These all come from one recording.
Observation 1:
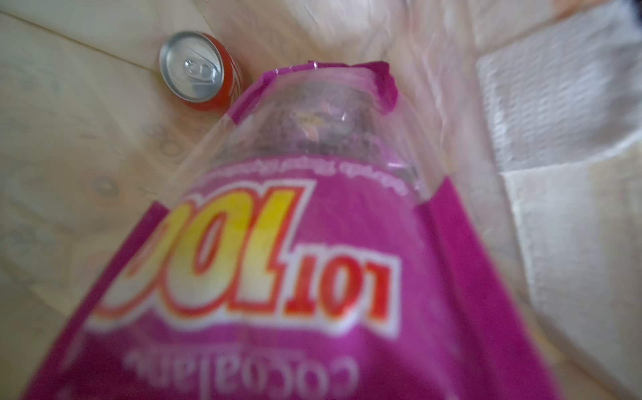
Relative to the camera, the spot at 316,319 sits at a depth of 2.4in.
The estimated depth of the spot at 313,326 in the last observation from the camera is 2.3in.
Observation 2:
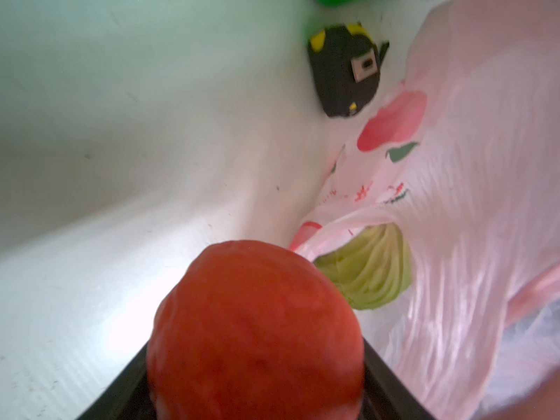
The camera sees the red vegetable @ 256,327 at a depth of 2.3in.
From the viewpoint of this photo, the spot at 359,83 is 8.9in away.
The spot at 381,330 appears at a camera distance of 11.5in.
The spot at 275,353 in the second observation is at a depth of 2.3in.
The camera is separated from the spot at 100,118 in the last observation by 5.4in.
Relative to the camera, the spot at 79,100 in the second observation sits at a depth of 5.1in.
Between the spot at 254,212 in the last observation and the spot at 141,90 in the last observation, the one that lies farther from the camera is the spot at 254,212 in the last observation.
